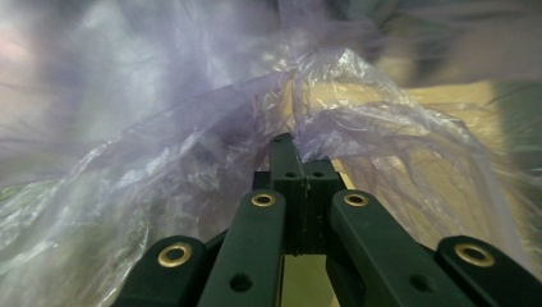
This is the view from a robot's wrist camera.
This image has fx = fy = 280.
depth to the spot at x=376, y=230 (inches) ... 2.6
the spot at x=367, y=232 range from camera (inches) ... 2.6
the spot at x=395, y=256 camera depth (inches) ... 2.3
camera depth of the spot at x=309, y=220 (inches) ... 3.4
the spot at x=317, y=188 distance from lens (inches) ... 3.3
